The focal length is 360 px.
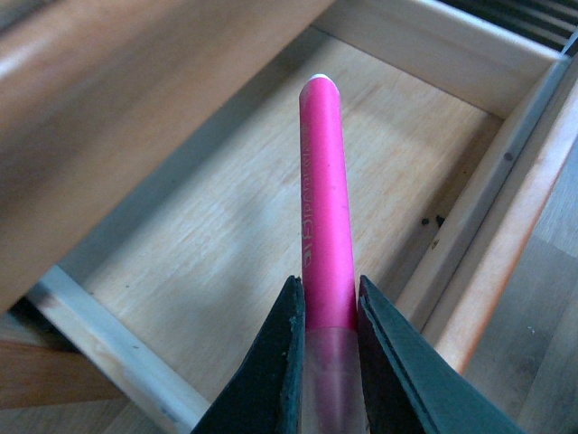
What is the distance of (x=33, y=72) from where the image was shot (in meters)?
0.096

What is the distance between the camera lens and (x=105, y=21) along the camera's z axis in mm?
104

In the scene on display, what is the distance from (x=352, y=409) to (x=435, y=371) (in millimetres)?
28

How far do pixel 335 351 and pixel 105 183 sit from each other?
0.118 metres

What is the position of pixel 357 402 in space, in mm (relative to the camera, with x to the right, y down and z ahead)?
(16, 43, 85)

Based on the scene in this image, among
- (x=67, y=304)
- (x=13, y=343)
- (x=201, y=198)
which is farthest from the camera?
(x=201, y=198)

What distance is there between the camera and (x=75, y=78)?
10.6cm

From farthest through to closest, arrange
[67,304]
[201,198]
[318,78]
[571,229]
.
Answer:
[571,229]
[201,198]
[67,304]
[318,78]

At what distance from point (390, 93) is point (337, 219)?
286 millimetres

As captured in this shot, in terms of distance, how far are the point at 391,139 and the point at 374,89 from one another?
2.46 inches

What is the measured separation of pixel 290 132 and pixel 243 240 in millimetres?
115

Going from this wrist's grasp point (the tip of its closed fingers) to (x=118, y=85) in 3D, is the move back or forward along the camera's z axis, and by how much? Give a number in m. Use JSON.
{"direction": "forward", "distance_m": 0.020}

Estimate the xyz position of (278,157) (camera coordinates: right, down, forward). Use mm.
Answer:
(-9, -58, 323)

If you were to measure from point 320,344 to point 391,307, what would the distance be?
20mm

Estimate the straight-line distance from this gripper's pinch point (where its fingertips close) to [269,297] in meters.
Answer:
0.172

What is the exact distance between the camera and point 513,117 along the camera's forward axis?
29.2 centimetres

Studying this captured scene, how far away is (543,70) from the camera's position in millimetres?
279

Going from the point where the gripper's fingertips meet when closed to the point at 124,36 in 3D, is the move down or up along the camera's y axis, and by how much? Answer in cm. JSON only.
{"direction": "up", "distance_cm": 7.6}

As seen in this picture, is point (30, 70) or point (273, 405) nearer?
point (273, 405)

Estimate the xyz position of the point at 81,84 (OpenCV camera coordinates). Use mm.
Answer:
(-63, -42, 109)

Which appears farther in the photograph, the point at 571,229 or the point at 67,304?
the point at 571,229

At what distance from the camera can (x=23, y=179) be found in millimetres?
113

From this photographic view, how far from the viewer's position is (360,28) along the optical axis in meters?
0.354

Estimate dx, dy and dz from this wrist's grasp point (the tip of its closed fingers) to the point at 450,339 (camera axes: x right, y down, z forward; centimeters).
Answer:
(5.7, 3.0, 4.7)

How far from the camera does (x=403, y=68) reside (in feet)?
1.179

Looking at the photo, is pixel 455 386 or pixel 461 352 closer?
pixel 455 386

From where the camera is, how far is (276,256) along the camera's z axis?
282 millimetres
